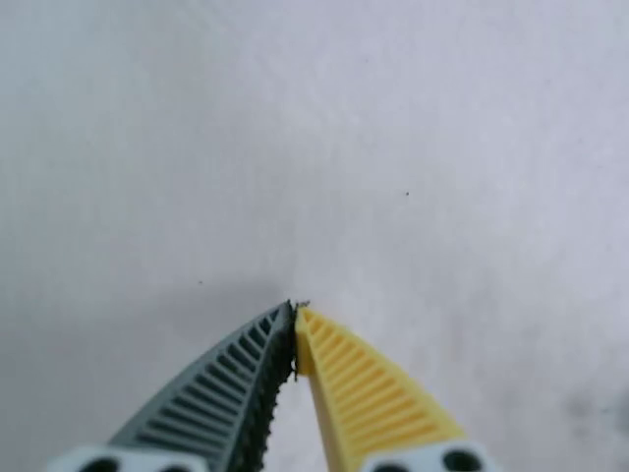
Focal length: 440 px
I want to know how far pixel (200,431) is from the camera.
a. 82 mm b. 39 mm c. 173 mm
a
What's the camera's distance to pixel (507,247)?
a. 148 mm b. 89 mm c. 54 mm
a
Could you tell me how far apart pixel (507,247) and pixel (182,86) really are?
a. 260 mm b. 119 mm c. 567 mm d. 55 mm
b
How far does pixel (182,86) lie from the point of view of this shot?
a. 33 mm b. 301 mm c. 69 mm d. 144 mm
d
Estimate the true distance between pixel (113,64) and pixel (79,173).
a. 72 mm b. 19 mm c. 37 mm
c
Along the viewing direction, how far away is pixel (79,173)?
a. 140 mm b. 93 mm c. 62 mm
a
